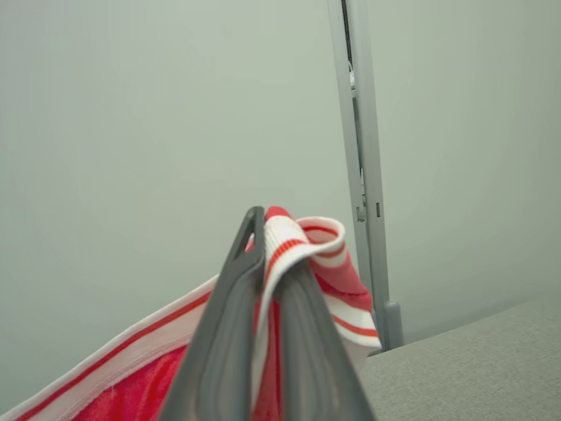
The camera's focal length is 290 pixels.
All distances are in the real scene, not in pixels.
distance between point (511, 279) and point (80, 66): 1090 millimeters
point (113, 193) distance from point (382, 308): 643 millimeters
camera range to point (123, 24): 442 millimeters
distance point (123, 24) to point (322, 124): 396 millimeters
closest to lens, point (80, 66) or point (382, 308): point (80, 66)
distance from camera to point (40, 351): 520 millimeters
